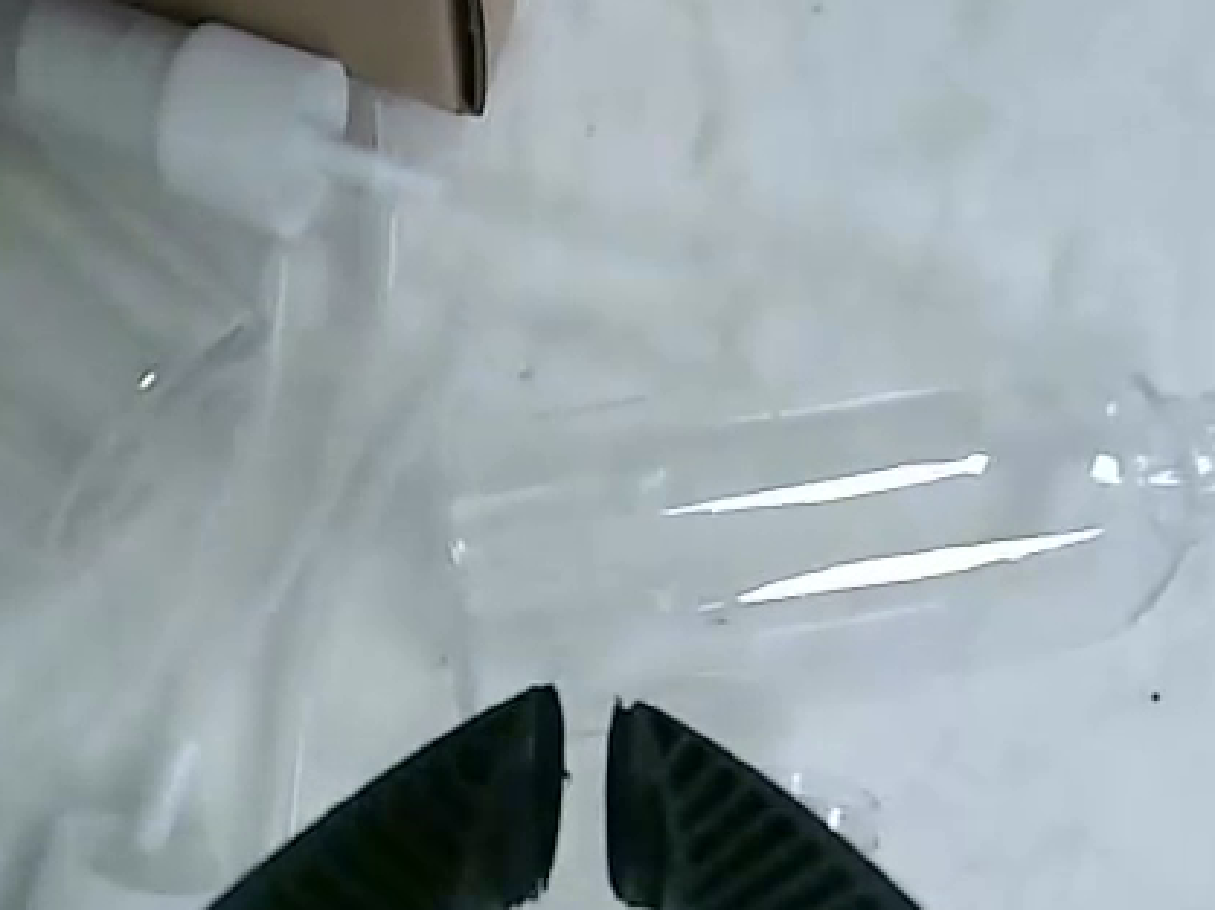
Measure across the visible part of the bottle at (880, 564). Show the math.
Actual size ≈ 4.2 cm
Edges: (867, 401), (890, 671)
Size in the image = √((890 − 867)² + (671 − 401)²) = 271 px
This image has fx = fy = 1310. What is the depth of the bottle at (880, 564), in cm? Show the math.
Depth = focal length × actual size / size in the image = 1310 × 4.2 / 271 = 20.3 cm
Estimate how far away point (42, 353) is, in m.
0.18
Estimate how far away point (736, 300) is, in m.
0.20
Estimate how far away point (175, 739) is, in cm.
18.9
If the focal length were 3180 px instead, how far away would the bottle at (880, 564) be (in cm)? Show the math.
Depth = focal length × actual size / size in the image = 3180 × 4.2 / 271 = 49.3 cm
